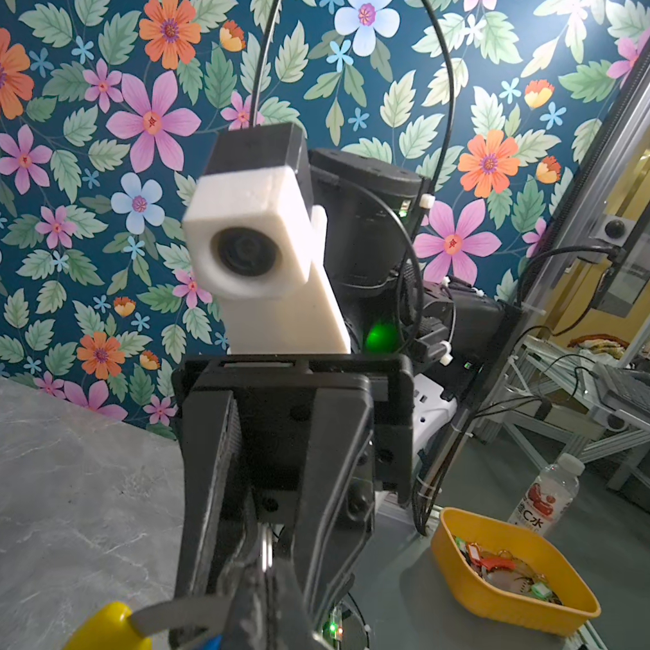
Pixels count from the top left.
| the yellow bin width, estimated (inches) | 10.3 |
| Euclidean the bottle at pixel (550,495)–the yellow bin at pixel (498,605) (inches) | 10.7 |
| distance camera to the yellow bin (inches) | 25.0 |
